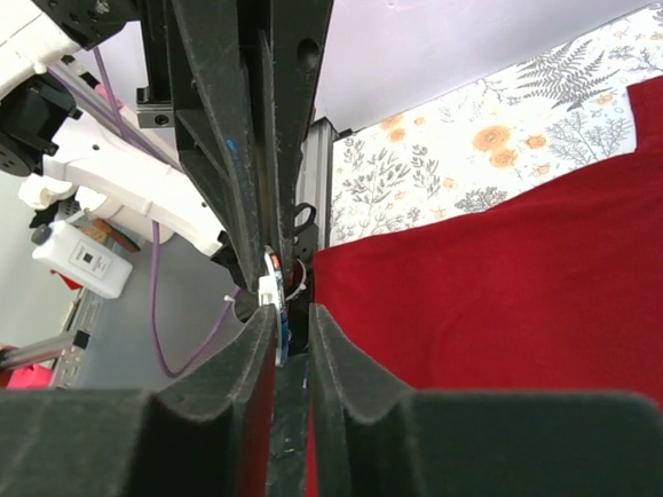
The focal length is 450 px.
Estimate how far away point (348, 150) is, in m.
0.70
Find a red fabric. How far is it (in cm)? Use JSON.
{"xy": [534, 293], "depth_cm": 41.9}
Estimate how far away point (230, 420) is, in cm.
5.2
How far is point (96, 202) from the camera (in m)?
0.75
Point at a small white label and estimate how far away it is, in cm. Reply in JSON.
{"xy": [84, 257], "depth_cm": 79.6}
